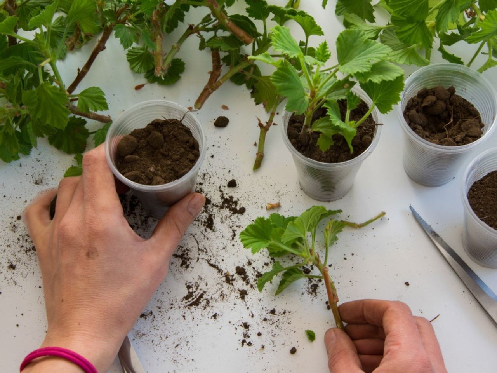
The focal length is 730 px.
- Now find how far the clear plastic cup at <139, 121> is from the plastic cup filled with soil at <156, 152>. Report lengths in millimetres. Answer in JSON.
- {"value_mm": 36}
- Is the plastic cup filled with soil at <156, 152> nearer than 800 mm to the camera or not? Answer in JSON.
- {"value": true}
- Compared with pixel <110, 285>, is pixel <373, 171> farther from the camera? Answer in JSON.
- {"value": true}
